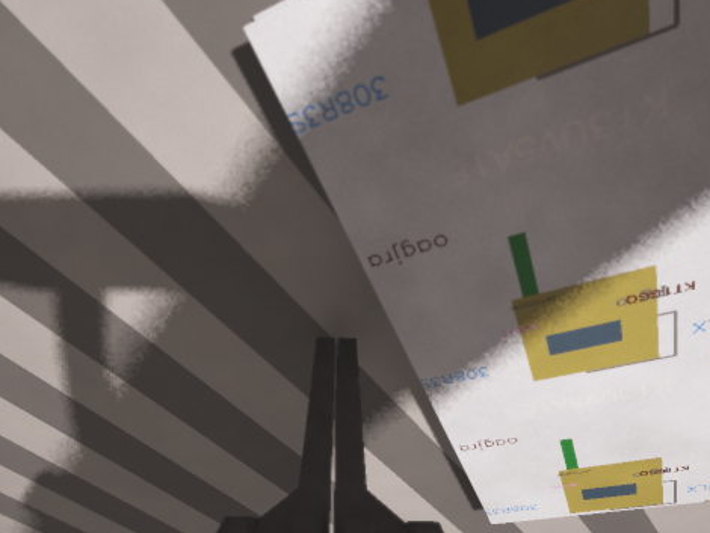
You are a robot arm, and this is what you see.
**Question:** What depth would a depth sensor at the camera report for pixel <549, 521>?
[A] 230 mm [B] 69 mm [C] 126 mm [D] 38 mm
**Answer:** [A] 230 mm

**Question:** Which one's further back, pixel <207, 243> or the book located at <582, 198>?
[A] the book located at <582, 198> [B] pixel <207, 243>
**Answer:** [B] pixel <207, 243>

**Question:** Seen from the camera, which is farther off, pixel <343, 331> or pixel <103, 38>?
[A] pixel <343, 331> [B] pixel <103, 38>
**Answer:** [A] pixel <343, 331>

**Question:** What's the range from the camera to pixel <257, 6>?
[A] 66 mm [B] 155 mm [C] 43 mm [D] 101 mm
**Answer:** [D] 101 mm

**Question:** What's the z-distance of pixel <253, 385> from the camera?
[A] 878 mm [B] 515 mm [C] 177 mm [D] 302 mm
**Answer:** [C] 177 mm

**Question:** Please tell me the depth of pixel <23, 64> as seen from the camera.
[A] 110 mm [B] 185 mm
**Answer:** [A] 110 mm

